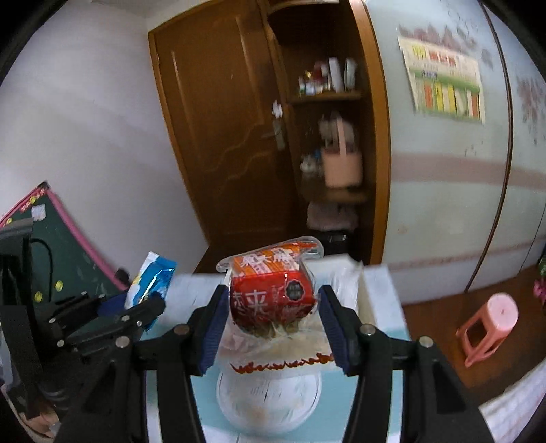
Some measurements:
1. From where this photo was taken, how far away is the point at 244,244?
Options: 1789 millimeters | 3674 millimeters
1789 millimeters
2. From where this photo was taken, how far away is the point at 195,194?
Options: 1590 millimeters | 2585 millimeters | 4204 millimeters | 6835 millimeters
1590 millimeters
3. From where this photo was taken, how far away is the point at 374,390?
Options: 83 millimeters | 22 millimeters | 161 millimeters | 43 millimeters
43 millimeters
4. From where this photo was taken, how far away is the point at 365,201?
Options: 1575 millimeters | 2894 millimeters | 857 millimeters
857 millimeters
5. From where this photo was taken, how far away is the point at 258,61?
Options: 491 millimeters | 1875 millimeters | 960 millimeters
960 millimeters
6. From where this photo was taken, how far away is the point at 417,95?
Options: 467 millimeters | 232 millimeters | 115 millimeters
467 millimeters
